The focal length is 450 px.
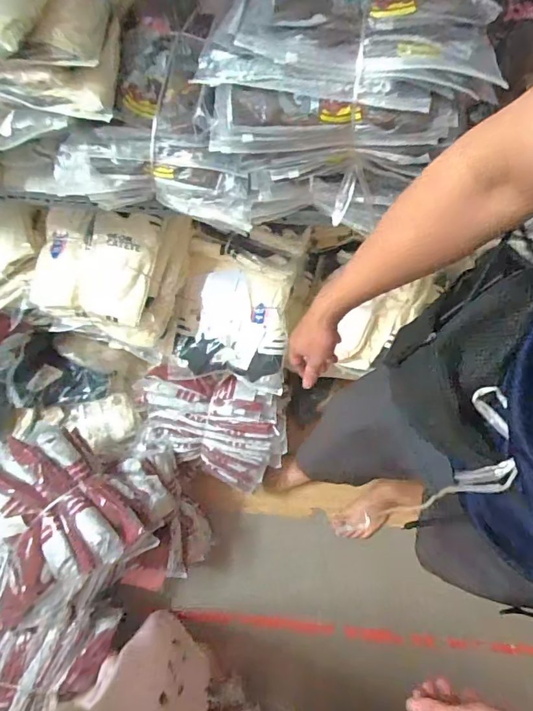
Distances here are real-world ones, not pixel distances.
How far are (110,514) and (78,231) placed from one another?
563 millimetres

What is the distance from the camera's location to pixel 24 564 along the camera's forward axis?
2.975ft

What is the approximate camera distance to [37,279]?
906 mm

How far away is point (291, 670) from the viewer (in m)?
1.12

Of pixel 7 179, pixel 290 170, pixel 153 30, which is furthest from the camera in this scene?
pixel 7 179

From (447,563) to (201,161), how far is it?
2.227 feet

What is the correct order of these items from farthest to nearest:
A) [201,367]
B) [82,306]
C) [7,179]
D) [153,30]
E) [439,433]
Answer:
[201,367]
[82,306]
[7,179]
[153,30]
[439,433]

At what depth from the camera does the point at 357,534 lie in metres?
1.21

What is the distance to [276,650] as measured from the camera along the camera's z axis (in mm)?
1136

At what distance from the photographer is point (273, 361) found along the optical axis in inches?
39.58

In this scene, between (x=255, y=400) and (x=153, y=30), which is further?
(x=255, y=400)

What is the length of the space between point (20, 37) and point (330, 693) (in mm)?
1367

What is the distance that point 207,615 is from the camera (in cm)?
113.8

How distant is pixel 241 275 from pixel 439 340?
63.9 centimetres

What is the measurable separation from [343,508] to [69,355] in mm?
835

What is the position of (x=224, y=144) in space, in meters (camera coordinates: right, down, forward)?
(-0.049, -0.245, 0.529)

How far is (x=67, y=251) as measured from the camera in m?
0.88

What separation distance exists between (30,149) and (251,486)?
833mm

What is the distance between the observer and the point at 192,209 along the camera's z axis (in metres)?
0.67

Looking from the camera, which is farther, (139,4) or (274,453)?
(274,453)

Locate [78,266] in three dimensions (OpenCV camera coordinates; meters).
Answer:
(-0.364, -0.173, 0.881)

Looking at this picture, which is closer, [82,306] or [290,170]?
[290,170]

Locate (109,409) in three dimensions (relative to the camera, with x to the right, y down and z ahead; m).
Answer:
(-0.420, 0.145, 1.214)
